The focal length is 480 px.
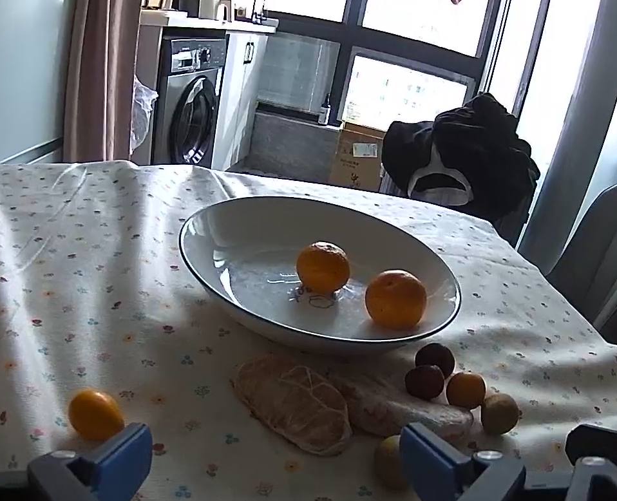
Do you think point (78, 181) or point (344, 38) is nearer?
point (78, 181)

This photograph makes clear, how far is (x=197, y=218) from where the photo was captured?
356 mm

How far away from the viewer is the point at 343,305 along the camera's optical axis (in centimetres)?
34.9

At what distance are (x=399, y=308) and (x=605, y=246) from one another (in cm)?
109.9

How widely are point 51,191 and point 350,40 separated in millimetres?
2591

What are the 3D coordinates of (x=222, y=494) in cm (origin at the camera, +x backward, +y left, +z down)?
(-19.3, 3.8, 10.9)

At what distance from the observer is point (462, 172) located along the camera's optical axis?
125.1 cm

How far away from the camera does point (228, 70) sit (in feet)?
7.26

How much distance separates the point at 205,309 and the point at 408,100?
276.4 centimetres

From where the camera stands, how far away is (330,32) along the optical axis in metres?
2.69

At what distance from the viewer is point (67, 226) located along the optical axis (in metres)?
0.39

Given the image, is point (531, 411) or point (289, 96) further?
point (289, 96)

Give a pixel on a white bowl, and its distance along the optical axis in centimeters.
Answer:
[232,227], 38.5 centimeters

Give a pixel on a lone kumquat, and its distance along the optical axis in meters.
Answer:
(94, 415), 0.198 meters

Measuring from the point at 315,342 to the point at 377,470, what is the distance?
0.259 ft

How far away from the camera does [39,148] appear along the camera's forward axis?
1046mm

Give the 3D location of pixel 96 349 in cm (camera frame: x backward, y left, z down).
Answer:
(-25.8, 12.5, 5.6)

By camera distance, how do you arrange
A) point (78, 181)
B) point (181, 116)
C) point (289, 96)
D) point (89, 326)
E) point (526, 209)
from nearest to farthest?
point (89, 326) < point (78, 181) < point (526, 209) < point (181, 116) < point (289, 96)

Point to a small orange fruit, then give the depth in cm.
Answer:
[465,387], 27.4 cm

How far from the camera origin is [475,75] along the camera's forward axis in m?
2.60
